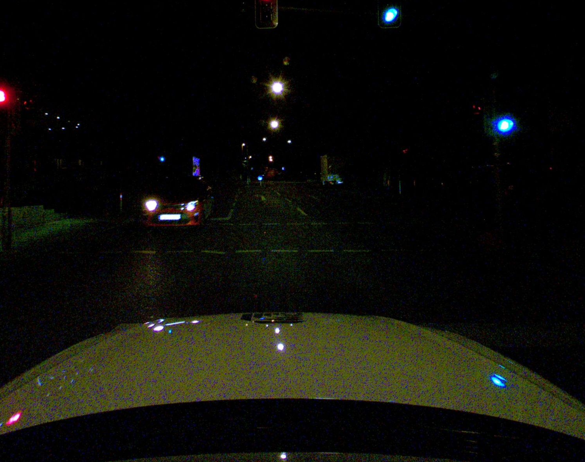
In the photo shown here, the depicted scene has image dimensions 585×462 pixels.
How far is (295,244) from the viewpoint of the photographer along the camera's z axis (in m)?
8.20

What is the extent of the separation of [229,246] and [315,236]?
220cm

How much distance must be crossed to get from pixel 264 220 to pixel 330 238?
12.4 ft

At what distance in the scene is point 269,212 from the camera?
48.3ft

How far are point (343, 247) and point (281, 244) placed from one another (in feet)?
4.24

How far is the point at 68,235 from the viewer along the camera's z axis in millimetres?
9086

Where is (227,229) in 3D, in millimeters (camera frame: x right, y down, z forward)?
(-1778, -25, 10345)

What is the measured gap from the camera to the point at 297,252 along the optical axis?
7.41m

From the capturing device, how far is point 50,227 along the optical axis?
10.1m

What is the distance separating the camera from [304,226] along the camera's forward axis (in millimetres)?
10728

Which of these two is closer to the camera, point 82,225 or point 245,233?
point 245,233

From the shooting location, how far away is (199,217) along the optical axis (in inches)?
409

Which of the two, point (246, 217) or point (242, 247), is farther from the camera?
point (246, 217)

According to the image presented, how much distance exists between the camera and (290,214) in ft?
45.2

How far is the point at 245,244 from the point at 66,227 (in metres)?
5.57

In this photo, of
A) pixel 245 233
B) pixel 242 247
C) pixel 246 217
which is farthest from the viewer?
pixel 246 217

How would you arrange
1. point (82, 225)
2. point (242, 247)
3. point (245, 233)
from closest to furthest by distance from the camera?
point (242, 247) < point (245, 233) < point (82, 225)

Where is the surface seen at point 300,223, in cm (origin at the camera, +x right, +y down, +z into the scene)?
(25, -24, 1158)

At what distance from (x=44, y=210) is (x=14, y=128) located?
455cm

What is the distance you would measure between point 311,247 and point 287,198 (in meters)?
14.4

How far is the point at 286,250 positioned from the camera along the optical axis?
7.49 meters

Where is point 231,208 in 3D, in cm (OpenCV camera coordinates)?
(-261, -95, 1626)
